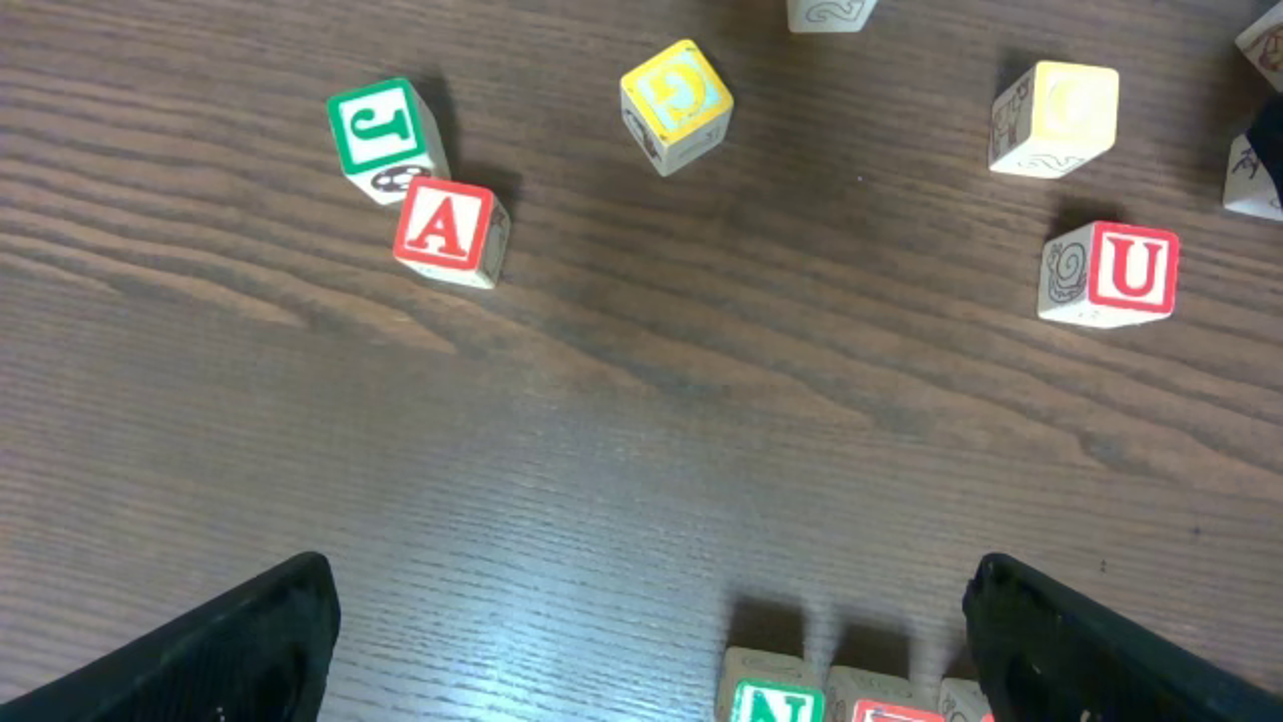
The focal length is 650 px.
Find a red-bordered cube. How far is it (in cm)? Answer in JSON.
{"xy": [452, 233], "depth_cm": 22.2}
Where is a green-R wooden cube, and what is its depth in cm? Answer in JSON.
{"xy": [381, 117], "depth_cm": 22.6}
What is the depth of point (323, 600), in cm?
9.3
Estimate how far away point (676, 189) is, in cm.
25.5
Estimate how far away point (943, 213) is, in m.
0.254
